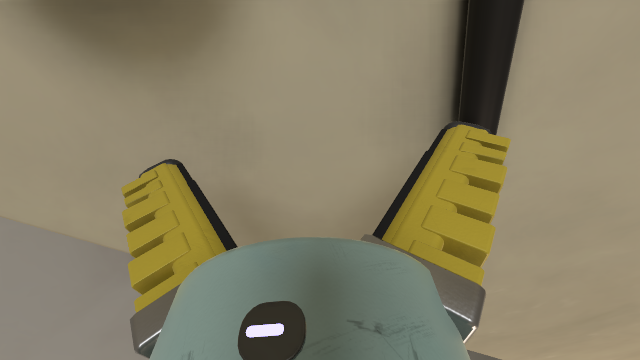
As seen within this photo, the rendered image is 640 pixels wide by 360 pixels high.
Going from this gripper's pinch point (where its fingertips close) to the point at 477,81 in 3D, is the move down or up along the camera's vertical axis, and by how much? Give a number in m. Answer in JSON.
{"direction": "up", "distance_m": 0.039}

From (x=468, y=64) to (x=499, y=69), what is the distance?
1.2 centimetres

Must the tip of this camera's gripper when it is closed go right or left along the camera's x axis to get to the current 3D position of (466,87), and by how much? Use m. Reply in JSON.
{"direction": "right", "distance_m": 0.075}

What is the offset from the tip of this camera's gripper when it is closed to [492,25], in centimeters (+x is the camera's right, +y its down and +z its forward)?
(7.2, -5.5, -2.1)

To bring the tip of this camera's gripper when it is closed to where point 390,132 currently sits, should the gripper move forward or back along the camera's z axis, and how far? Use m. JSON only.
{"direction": "forward", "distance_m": 0.029}

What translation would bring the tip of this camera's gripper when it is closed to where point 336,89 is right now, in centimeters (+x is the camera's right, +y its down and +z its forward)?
(1.3, -4.1, 1.1)

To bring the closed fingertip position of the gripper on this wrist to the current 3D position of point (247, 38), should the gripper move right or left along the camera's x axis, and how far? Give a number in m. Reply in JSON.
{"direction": "left", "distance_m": 0.029}

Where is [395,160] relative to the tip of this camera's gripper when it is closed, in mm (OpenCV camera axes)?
(53, -7, 43)

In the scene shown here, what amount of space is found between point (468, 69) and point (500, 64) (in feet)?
0.04

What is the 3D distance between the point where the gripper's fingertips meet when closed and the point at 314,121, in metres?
0.04

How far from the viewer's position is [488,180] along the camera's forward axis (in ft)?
0.24

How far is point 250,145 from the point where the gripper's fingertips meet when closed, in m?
0.05

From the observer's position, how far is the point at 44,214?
187 millimetres

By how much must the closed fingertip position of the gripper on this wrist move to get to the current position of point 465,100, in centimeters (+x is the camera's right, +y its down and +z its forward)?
(7.7, -3.4, 0.5)

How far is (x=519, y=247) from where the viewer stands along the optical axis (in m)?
0.23

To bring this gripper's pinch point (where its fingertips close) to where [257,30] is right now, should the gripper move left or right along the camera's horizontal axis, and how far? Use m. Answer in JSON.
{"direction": "left", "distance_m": 0.024}

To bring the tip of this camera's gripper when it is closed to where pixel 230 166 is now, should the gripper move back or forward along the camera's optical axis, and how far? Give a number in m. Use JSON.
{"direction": "forward", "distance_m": 0.043}

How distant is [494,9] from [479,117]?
0.05 metres

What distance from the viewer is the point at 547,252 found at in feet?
0.78

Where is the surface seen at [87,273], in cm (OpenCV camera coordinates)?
(-91.2, 36.7, 96.8)
